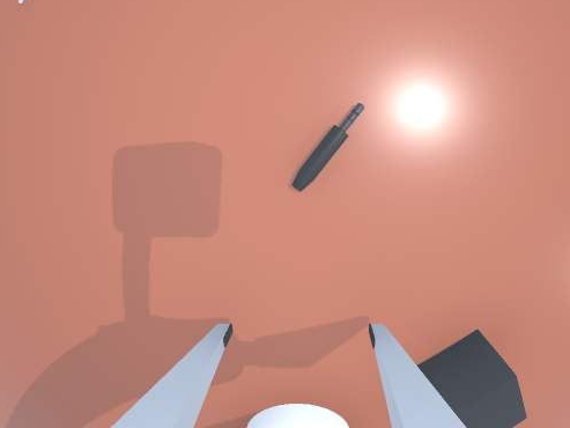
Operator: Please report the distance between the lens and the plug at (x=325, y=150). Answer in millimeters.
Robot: 127 millimeters
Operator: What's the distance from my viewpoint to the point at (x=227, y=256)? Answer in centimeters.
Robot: 14.8 centimeters
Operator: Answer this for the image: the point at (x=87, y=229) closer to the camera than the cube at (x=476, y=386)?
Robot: no
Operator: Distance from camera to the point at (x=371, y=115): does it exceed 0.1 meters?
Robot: yes
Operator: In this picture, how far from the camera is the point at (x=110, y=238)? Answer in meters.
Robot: 0.150 meters
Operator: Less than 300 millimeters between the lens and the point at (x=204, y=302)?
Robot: yes
